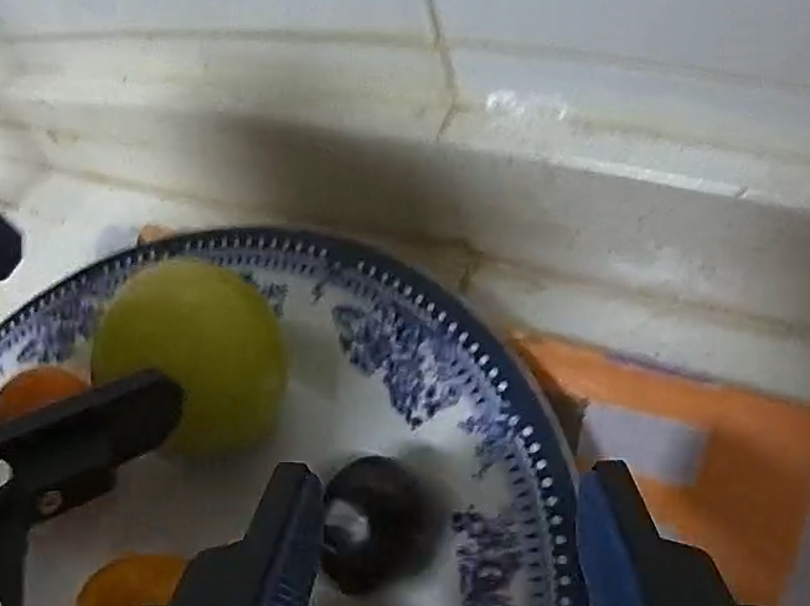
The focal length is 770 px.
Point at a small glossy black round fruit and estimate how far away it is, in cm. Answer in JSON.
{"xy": [378, 528], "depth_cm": 15.4}
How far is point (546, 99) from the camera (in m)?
0.18
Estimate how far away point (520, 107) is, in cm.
18.2
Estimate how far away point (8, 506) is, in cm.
10.4
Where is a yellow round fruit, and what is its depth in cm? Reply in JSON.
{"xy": [192, 321], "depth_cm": 16.6}
